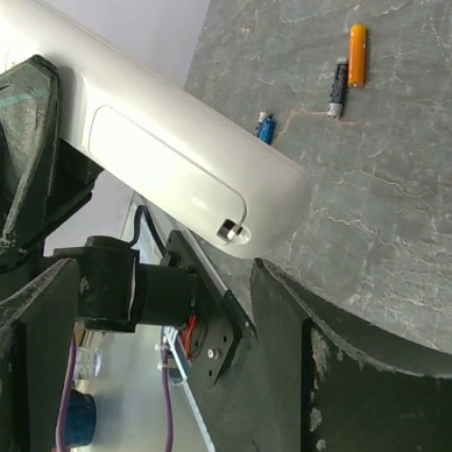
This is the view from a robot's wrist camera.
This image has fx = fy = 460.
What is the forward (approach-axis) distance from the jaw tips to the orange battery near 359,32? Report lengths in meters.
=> Approx. 0.210 meters.
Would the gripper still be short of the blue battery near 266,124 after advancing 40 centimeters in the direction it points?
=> Nope.
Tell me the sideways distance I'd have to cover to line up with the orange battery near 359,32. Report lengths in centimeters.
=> Right: 13.5 centimeters.
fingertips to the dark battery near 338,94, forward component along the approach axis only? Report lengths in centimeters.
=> Approx. 18.6 centimeters.
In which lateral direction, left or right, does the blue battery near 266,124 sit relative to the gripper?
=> Right.
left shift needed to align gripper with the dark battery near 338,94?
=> Nope.
